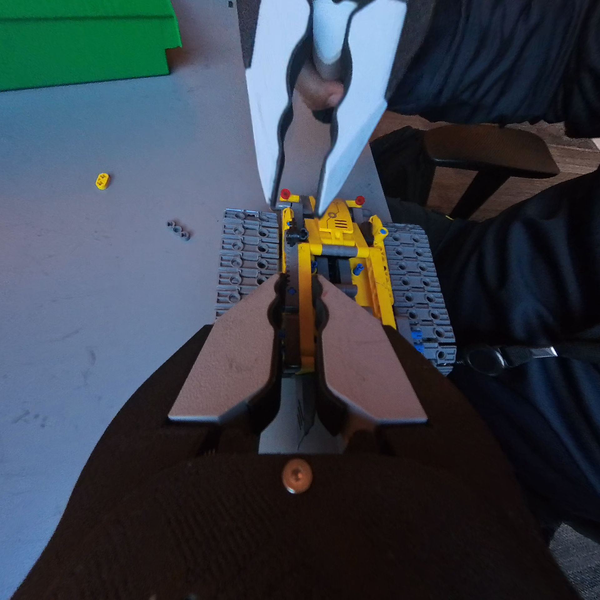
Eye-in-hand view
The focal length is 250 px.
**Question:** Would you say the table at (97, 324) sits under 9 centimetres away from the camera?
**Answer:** no

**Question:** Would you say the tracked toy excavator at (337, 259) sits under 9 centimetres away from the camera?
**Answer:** no

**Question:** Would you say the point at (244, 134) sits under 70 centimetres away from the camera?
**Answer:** yes

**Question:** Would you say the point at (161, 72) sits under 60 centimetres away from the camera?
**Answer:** yes

